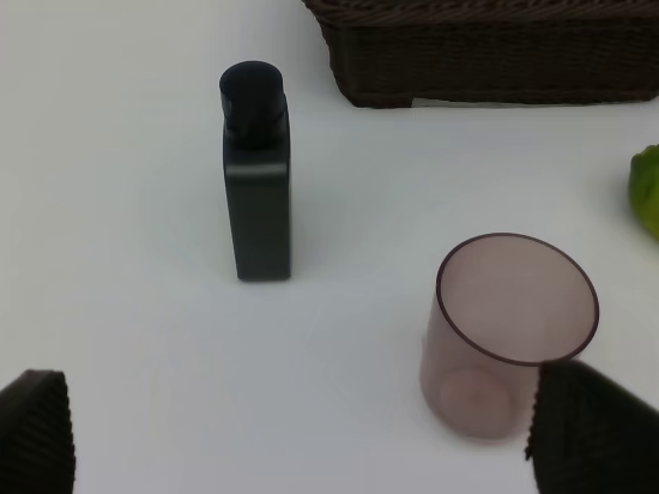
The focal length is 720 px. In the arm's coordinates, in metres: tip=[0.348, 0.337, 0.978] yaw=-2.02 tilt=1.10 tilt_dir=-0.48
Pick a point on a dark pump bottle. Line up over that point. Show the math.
Dark pump bottle: pixel (255, 139)
Where the gripper would land: below the picture
Gap right in the picture ≈ -0.007 m
Gap up in the picture ≈ 0.195 m
Picture right, in the arm's axes = (cos(yaw), sin(yaw)) = (cos(-2.02), sin(-2.02)) = (-0.434, -0.901)
Picture up, in the arm's axes = (-sin(yaw), cos(yaw)) = (0.901, -0.434)
Move = gap right × picture right + gap up × picture up = -0.007 × (-0.434, -0.901) + 0.195 × (0.901, -0.434) = (0.179, -0.078) m
New position = tip + move = (0.348, 0.337) + (0.179, -0.078) = (0.527, 0.259) m
Length of the move = √(0.179² + (-0.078)²) = 0.195 m
Lined up to begin with (within 0.02 m)? 0.195 ≥ 0.02, so no
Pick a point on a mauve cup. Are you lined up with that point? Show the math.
Mauve cup: pixel (517, 302)
Where the gripper would land: below the picture
Gap right in the picture ≈ 0.120 m
Gap up in the picture ≈ 0.133 m
Picture right, in the arm's axes = (cos(yaw), sin(yaw)) = (cos(-2.02), sin(-2.02)) = (-0.434, -0.901)
Picture up, in the arm's axes = (-sin(yaw), cos(yaw)) = (0.901, -0.434)
Move = gap right × picture right + gap up × picture up = 0.120 × (-0.434, -0.901) + 0.133 × (0.901, -0.434) = (0.068, -0.166) m
New position = tip + move = (0.348, 0.337) + (0.068, -0.166) = (0.416, 0.171) m
Length of the move = √(0.068² + (-0.166)²) = 0.179 m
Lined up (within 0.02 m)? 0.179 ≥ 0.02, so no
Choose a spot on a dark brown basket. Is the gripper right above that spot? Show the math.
Dark brown basket: pixel (532, 11)
Where the gripper would land: below the picture
Gap right in the picture ≈ 0.157 m
Gap up in the picture ≈ 0.318 m
Picture right, in the arm's axes = (cos(yaw), sin(yaw)) = (cos(-2.02), sin(-2.02)) = (-0.434, -0.901)
Picture up, in the arm's axes = (-sin(yaw), cos(yaw)) = (0.901, -0.434)
Move = gap right × picture right + gap up × picture up = 0.157 × (-0.434, -0.901) + 0.318 × (0.901, -0.434) = (0.218, -0.279) m
New position = tip + move = (0.348, 0.337) + (0.218, -0.279) = (0.566, 0.058) m
Length of the move = √(0.218² + (-0.279)²) = 0.354 m
Lined up (within 0.02 m)? 0.354 ≥ 0.02, so no
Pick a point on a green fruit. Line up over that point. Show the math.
Green fruit: pixel (641, 187)
Where the gripper would land: below the picture
Gap right in the picture ≈ 0.225 m
Gap up in the picture ≈ 0.235 m
Picture right, in the arm's axes = (cos(yaw), sin(yaw)) = (cos(-2.02), sin(-2.02)) = (-0.434, -0.901)
Picture up, in the arm's axes = (-sin(yaw), cos(yaw)) = (0.901, -0.434)
Move = gap right × picture right + gap up × picture up = 0.225 × (-0.434, -0.901) + 0.235 × (0.901, -0.434) = (0.114, -0.305) m
New position = tip + move = (0.348, 0.337) + (0.114, -0.305) = (0.462, 0.032) m
Length of the move = √(0.114² + (-0.305)²) = 0.326 m
Lined up to begin with (within 0.02 m)? 0.326 ≥ 0.02, so no
